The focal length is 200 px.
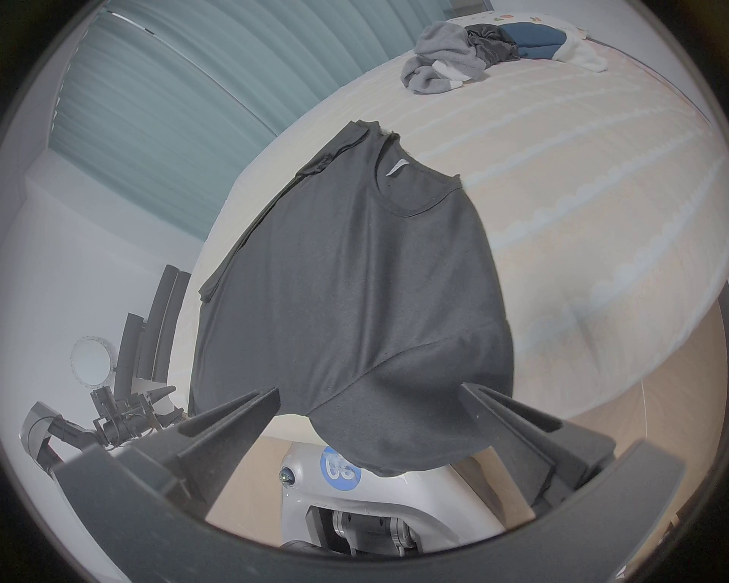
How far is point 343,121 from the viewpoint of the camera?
43.2 centimetres

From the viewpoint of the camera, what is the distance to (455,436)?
0.104 m

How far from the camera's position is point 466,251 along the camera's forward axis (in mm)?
147

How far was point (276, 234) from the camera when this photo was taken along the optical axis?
334mm

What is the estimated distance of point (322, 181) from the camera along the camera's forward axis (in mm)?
316

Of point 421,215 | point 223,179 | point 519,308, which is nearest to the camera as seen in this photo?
point 519,308

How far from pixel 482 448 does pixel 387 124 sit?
466 mm

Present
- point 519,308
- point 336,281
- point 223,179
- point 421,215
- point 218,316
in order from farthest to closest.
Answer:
point 223,179, point 218,316, point 336,281, point 421,215, point 519,308

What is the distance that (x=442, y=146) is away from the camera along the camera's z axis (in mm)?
207

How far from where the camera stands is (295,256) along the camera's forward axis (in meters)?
0.272

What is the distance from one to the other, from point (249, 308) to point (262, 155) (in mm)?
1154

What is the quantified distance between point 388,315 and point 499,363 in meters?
0.091

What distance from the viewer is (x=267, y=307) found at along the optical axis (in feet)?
0.870

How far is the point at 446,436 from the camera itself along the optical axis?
4.20 inches

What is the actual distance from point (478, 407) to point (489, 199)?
0.173 meters

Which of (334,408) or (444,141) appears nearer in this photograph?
(334,408)

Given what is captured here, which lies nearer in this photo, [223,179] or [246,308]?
[246,308]

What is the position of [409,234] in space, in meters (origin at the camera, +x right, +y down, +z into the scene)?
(0.044, -0.055, 0.183)

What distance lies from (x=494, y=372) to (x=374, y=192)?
0.746 feet

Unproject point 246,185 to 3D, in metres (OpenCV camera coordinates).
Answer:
(-0.551, -0.503, 0.775)

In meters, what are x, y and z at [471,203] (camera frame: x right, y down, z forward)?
(0.101, -0.083, 0.161)

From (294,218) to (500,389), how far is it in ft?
1.171
